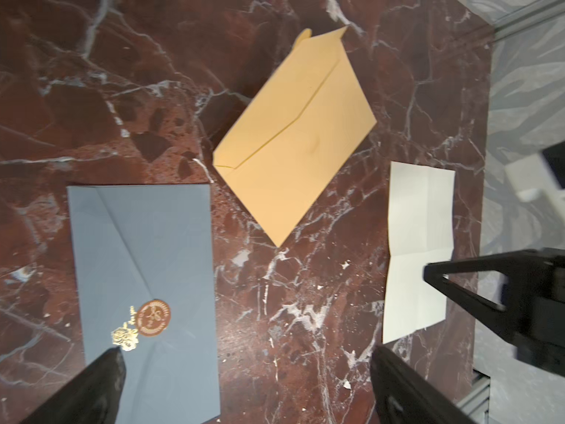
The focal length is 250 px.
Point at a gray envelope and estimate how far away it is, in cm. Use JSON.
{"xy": [141, 229], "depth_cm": 20.9}
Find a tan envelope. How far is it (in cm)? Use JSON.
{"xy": [305, 122], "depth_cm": 28.5}
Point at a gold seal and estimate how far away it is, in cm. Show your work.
Position in the image: (153, 313)
Edge pixels: (138, 310), (167, 325)
Apparent size = √((167 - 138)² + (325 - 310)²) = 33 px
True size ≈ 2.8 cm
Depth = focal length × true size / apparent size = 250 × 2.8 / 33 = 21.2 cm
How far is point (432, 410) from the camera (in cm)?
6.4
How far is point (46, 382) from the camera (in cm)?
18.5
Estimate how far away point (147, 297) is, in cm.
21.4
